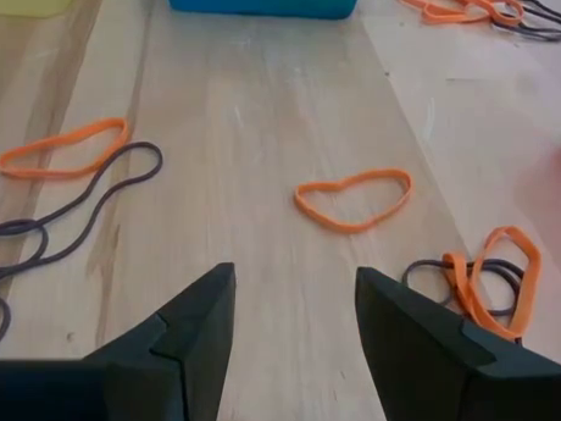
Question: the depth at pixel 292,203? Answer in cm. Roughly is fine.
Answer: 23

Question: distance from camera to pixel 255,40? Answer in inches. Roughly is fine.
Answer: 13

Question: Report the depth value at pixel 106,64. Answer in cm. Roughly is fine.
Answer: 29

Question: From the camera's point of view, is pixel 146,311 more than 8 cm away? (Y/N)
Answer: Y

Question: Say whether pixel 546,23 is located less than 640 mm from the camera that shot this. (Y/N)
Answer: Y

